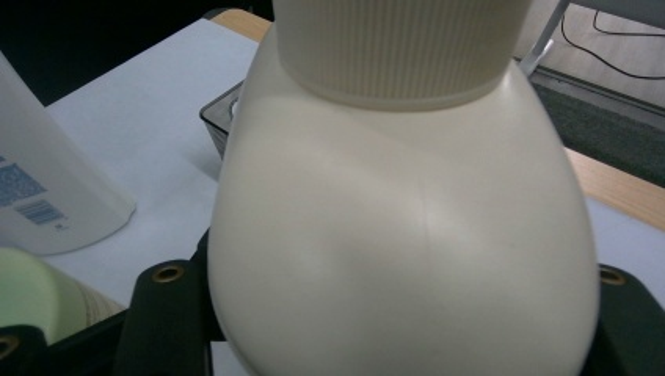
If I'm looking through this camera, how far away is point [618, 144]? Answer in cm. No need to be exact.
124
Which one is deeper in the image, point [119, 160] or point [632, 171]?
point [632, 171]
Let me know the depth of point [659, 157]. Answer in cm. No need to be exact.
120
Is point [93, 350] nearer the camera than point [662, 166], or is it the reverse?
point [93, 350]
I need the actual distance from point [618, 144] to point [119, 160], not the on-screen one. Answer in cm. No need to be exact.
155
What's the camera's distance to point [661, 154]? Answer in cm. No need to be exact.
121
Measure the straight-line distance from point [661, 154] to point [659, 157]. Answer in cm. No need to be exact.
2
